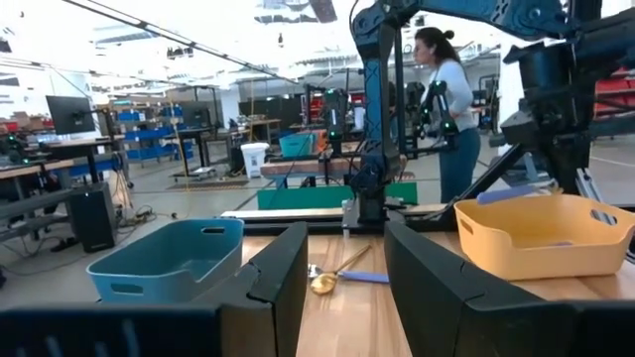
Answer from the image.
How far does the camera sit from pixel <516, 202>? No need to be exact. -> Approx. 0.5m.
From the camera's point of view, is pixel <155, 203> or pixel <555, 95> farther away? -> Pixel <155, 203>.
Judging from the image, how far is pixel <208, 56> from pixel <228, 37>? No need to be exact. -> Approx. 0.5m.
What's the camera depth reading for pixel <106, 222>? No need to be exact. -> Approx. 3.1m.
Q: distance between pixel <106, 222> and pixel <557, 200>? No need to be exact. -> Approx. 3.6m.
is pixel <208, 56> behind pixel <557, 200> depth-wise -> Yes.
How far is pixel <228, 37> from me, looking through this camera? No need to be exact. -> Approx. 4.9m.
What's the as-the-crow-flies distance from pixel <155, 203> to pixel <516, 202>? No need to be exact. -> Approx. 4.7m.
